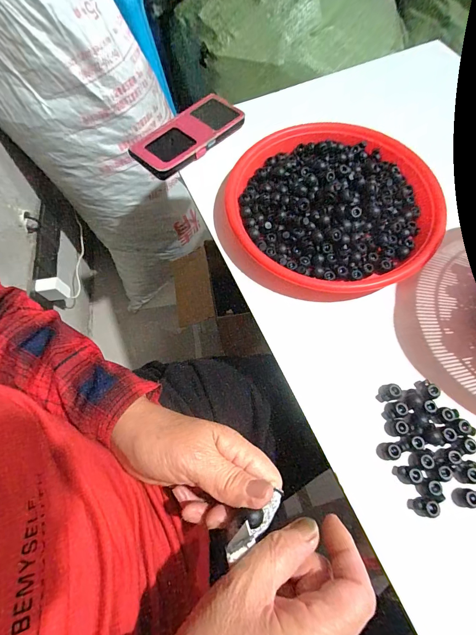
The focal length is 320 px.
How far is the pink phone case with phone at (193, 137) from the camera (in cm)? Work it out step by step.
Edges: (143, 166), (234, 106)
Real size across the view ≈ 15.3 cm
Apparent size = √((234 − 143)² + (166 − 106)²) = 109 px
Distance = focal length × real size / apparent size = 320 × 15.3 / 109 = 44.9 cm
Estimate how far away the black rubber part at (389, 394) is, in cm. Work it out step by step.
Edges: (375, 396), (402, 391)
Real size across the view ≈ 2.7 cm
Apparent size = √((402 − 375)² + (396 − 391)²) = 27 px
Distance = focal length × real size / apparent size = 320 × 2.7 / 27 = 32.0 cm
